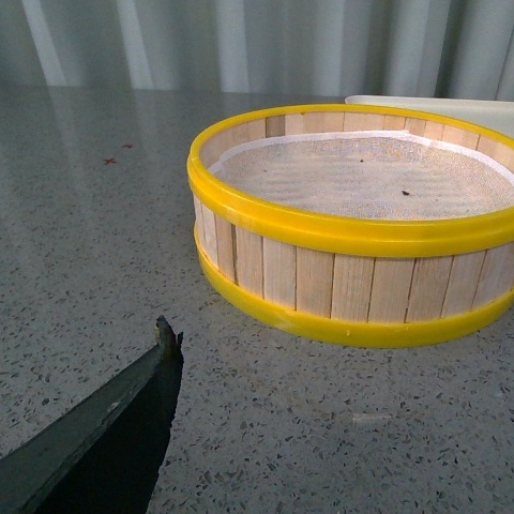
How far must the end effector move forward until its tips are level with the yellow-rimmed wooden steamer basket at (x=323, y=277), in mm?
It's 86 millimetres.

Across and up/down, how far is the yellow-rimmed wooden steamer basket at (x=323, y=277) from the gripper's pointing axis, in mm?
The gripper should go 6 millimetres left and 33 millimetres down.

